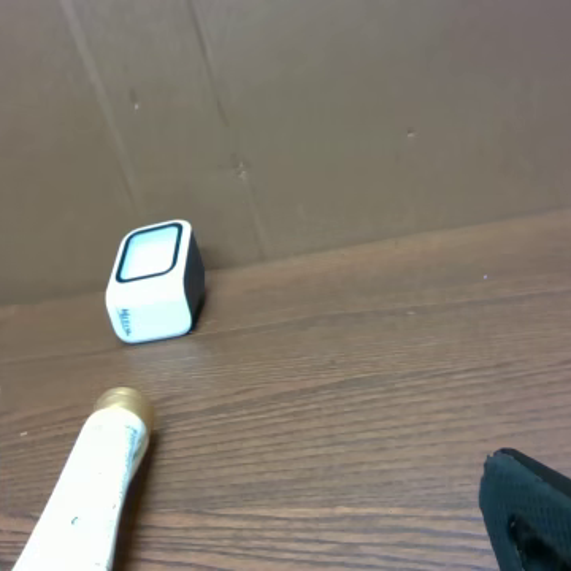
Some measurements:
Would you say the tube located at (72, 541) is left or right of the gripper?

Left.

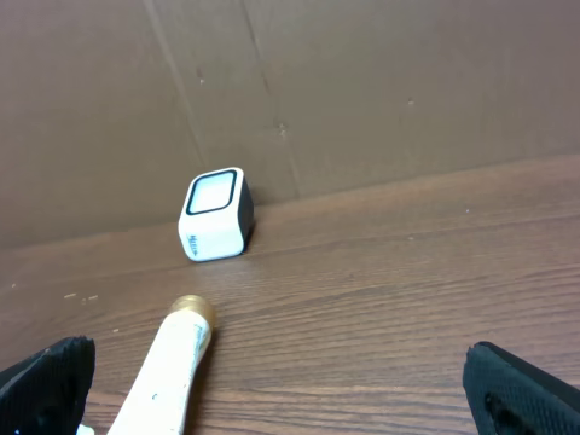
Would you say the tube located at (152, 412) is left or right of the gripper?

Left.

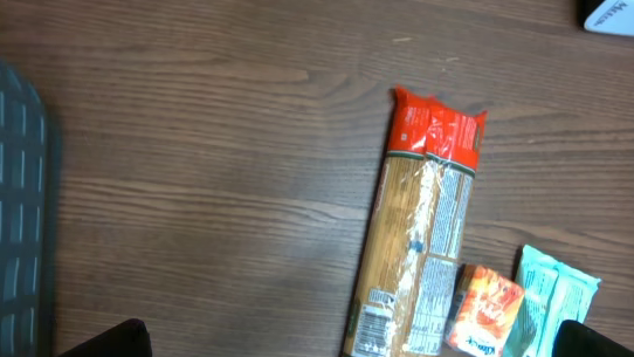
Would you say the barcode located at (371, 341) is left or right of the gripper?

Right.

